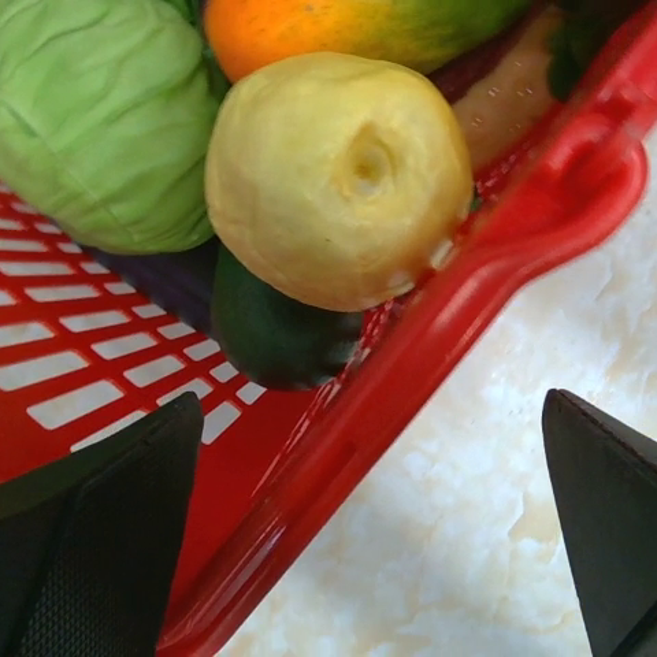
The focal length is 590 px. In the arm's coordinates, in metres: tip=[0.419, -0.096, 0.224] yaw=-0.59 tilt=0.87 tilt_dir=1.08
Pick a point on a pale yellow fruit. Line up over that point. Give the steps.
Pale yellow fruit: pixel (334, 179)
Spot straight below the gripper: (376, 405)
Gap right in the image ≈ -0.008 m
Gap up in the image ≈ 0.053 m
Image right, in the arm's axes = (cos(yaw), sin(yaw)) = (cos(-0.59), sin(-0.59)) = (0.831, -0.556)
Image up, in the arm's axes = (-sin(yaw), cos(yaw)) = (0.556, 0.831)
Move = gap right · image right + gap up · image up = -0.008 · (0.831, -0.556) + 0.053 · (0.556, 0.831) = (0.023, 0.048) m
Target = tip + move = (0.419, -0.096) + (0.023, 0.048) = (0.442, -0.048) m
Distance to move = √(0.023² + 0.048²) = 0.053 m
Lined up before the move (within 0.02 m)? 0.053 ≥ 0.02, so no
